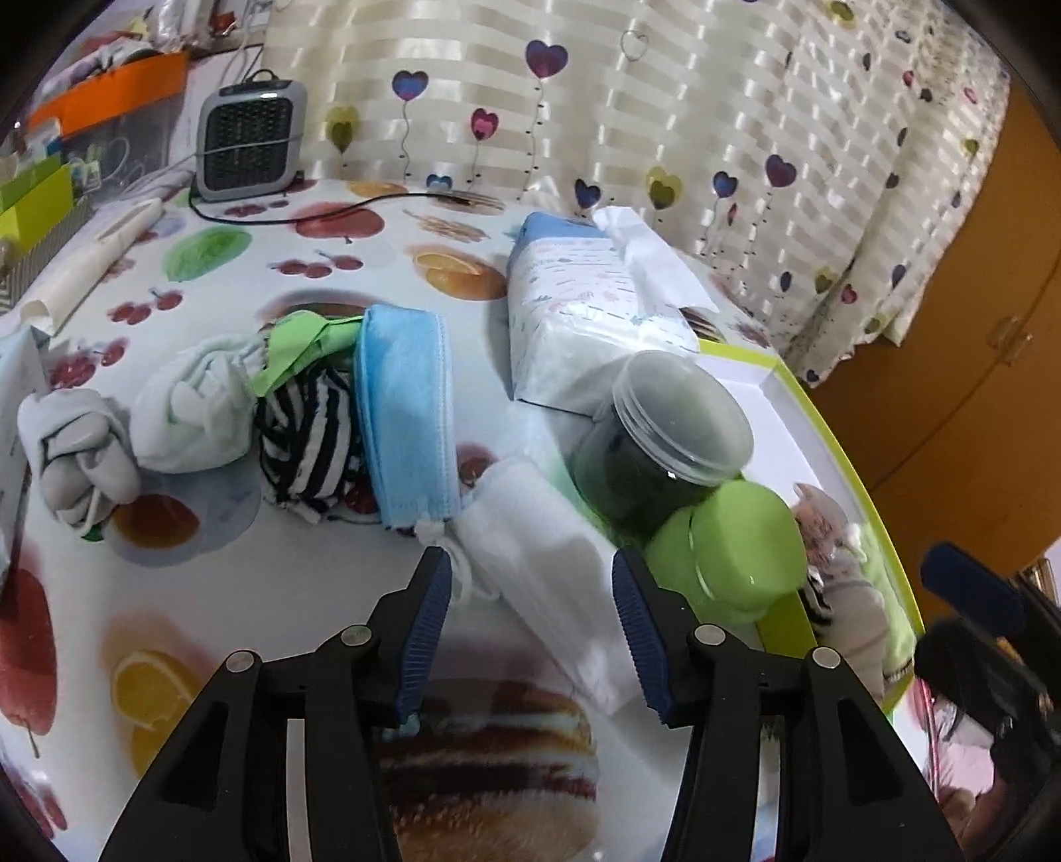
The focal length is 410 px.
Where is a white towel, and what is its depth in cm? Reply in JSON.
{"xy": [521, 534], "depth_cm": 14.7}
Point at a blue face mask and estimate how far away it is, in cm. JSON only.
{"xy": [403, 375], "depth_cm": 14.3}
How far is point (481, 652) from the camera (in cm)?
13.6
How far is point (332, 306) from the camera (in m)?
0.22
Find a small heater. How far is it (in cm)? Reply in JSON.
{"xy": [266, 148], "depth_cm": 26.0}
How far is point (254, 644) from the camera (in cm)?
10.8
